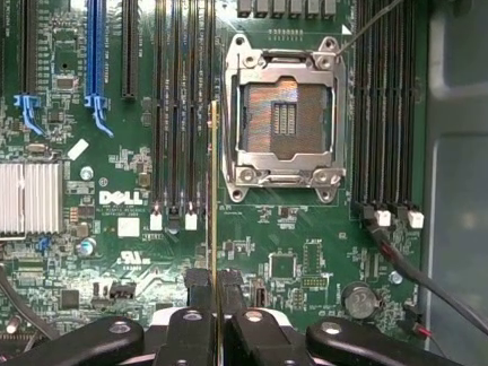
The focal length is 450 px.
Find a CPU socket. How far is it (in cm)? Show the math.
Position in the image: (284, 96)
Edge pixels: (283, 186), (285, 49)
Size in the image = √((285 - 283)² + (186 - 49)²) = 137 px
True size ≈ 8.4 cm
Distance = focal length · true size / size in the image = 450 · 8.4 / 137 = 27.6 cm
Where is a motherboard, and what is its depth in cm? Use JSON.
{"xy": [181, 122], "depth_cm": 27.4}
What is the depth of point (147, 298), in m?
0.279
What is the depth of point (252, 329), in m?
0.105
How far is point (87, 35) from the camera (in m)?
0.268
